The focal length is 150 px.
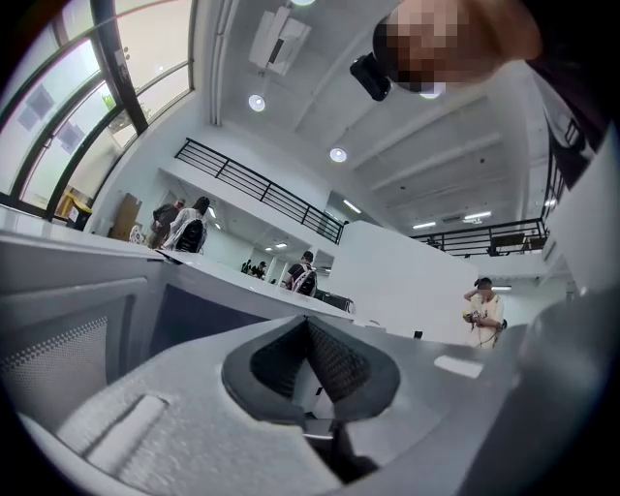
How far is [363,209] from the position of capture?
558.0 cm

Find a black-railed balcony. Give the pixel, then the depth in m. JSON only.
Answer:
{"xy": [253, 184], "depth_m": 3.950}

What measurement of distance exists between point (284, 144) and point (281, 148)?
21.3 cm

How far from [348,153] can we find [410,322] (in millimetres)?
5323

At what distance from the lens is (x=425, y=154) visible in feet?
11.394

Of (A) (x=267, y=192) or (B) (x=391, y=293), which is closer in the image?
(B) (x=391, y=293)

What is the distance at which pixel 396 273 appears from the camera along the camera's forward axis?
2747 mm

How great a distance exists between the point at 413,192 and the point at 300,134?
15.855ft

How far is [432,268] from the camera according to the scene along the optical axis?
217.2 cm

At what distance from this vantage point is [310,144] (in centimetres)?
479.1

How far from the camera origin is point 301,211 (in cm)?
459.7

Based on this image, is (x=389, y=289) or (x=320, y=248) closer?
(x=389, y=289)

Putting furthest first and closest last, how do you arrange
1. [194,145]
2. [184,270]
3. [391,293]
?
1. [194,145]
2. [391,293]
3. [184,270]

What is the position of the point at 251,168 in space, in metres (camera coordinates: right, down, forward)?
(-1.720, -2.398, 3.981)

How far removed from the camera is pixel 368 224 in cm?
407.0

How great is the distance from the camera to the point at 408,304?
227.2 cm

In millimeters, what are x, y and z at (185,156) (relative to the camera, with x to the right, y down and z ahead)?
(-3436, -2542, 3001)

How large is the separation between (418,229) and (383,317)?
5.853 m
